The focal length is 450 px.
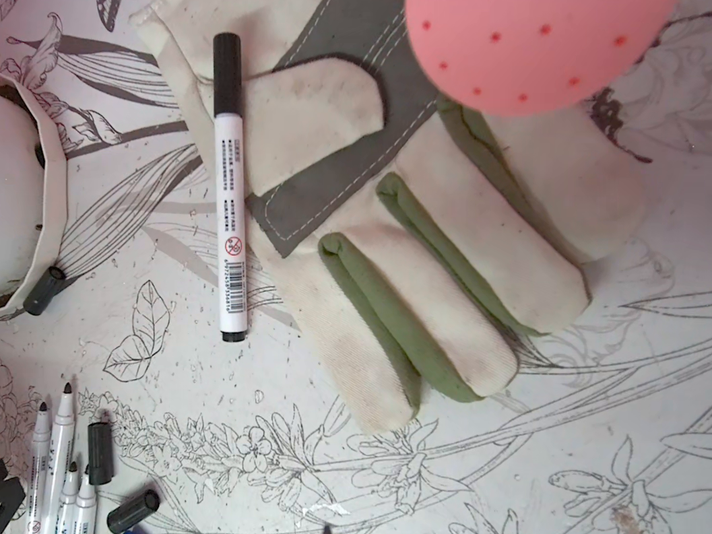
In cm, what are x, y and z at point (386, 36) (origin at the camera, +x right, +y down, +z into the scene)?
(1.0, -9.0, 20.9)

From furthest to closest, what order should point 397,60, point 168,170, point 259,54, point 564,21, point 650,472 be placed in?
point 168,170, point 259,54, point 397,60, point 650,472, point 564,21

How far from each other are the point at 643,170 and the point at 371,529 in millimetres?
168

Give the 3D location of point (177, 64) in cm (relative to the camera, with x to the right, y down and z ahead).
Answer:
(-9.9, -10.4, 24.3)

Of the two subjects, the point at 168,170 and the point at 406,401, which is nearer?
the point at 406,401

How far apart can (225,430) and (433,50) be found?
19.5 cm

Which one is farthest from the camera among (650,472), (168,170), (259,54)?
(168,170)

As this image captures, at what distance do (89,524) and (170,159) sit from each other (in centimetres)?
21.9

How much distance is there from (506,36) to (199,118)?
0.182 m

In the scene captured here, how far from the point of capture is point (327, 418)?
21.5 centimetres

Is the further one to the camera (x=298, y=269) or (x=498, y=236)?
(x=298, y=269)

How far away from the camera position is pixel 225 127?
212mm

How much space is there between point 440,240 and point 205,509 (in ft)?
0.588

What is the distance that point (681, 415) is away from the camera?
183 mm

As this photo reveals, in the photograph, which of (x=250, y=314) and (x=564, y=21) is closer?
(x=564, y=21)

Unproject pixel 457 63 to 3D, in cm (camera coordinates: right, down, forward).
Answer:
(1.8, -3.7, 10.1)

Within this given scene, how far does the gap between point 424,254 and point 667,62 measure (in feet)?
0.315

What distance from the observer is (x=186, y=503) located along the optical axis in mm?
234

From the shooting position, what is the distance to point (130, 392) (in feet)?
0.818

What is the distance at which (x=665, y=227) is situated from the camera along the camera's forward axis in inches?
7.40

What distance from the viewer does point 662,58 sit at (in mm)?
192

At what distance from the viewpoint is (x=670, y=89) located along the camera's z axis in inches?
7.51

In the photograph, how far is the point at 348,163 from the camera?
0.209 metres
